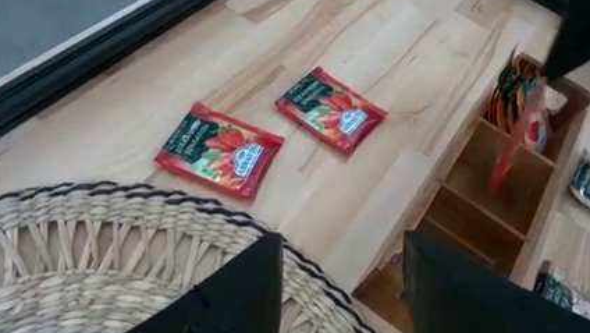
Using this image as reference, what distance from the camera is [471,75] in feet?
1.457

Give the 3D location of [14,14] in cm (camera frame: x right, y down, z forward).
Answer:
(-95.9, -51.9, 156.0)

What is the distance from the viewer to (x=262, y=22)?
0.429 metres

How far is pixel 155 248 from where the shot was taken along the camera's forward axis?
28.0 cm

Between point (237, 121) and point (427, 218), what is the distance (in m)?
0.161

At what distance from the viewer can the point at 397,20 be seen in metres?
0.474

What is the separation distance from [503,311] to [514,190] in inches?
12.52

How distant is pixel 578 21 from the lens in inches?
8.93

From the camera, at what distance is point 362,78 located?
41.1cm

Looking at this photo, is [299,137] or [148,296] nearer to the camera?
[148,296]

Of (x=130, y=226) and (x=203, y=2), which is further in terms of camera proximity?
(x=203, y=2)

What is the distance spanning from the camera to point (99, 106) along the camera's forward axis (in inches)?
13.34

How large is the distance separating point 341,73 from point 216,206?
18.1cm

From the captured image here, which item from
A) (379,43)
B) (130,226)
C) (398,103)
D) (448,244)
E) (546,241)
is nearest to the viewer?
(130,226)

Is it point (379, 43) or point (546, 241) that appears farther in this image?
point (379, 43)

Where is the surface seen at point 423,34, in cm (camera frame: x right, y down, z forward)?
(13.4, -13.7, 46.8)

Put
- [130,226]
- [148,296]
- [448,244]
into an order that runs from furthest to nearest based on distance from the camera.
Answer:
[448,244], [130,226], [148,296]

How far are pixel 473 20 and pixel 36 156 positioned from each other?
44.9 centimetres

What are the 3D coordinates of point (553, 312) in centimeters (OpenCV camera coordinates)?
(3.8, 2.2, 6.5)

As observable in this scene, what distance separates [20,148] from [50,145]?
0.019m

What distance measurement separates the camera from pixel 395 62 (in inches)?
17.10

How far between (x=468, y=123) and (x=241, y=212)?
0.179m

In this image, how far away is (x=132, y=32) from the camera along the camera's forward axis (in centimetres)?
36.8
